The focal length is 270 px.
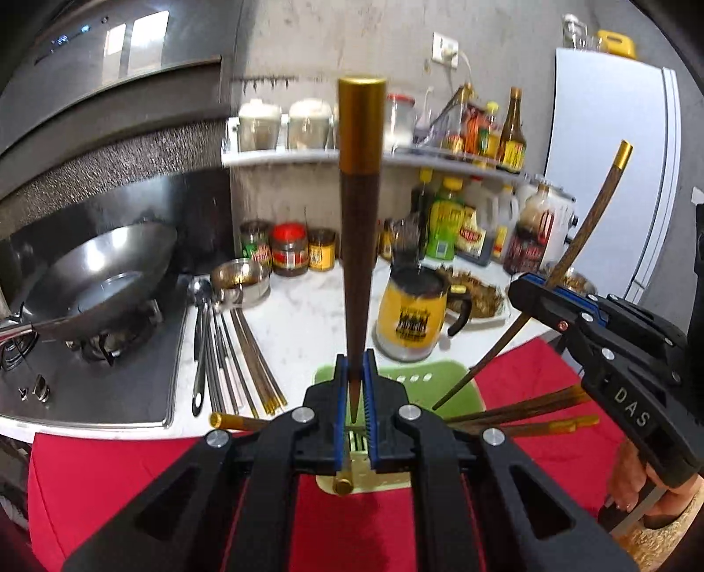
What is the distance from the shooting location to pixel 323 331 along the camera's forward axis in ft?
1.561

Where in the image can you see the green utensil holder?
[409, 377]

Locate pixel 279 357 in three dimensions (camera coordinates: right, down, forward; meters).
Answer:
(-0.114, 0.097, 0.412)

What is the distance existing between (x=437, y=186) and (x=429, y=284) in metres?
0.424

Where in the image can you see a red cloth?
(109, 475)

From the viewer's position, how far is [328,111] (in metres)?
0.420

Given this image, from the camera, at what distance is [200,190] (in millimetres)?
494

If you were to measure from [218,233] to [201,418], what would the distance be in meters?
0.421

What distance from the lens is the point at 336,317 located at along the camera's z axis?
1.676 feet

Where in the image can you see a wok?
(102, 281)

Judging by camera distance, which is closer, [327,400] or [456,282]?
[327,400]

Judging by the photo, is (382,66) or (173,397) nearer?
(173,397)

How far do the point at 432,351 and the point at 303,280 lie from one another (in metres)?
0.329

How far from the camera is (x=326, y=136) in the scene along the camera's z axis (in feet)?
1.486

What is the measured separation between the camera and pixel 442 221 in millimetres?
694

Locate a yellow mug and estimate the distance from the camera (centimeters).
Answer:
[412,316], 36.7 centimeters

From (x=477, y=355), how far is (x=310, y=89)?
0.635 metres

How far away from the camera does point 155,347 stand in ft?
1.225

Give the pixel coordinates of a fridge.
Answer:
(638, 198)

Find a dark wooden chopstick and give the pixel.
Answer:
[358,228]

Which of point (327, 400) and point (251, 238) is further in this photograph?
point (251, 238)

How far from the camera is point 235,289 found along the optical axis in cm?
49.1

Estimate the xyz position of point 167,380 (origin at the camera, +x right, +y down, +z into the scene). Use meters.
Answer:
(-0.278, 0.127, 0.328)
